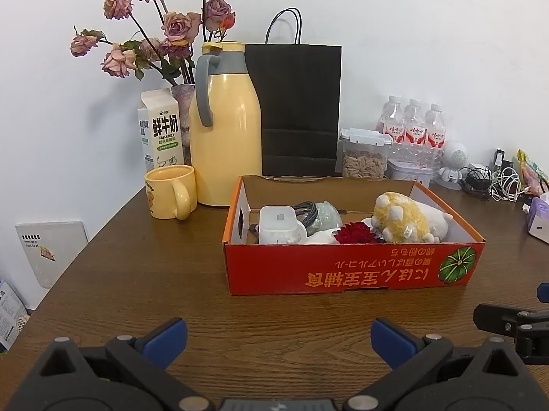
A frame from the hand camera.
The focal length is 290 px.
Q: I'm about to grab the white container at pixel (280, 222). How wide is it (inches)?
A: 2 in wide.
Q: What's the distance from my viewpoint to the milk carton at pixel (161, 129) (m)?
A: 0.53 m or so.
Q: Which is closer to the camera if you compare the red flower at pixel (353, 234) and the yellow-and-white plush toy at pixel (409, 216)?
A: That's the yellow-and-white plush toy.
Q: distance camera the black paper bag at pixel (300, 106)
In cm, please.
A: Roughly 58 cm from the viewpoint.
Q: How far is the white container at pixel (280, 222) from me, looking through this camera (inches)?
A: That's 12 in.
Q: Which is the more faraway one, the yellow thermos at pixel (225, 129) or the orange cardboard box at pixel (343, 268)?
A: The yellow thermos, I'd say.
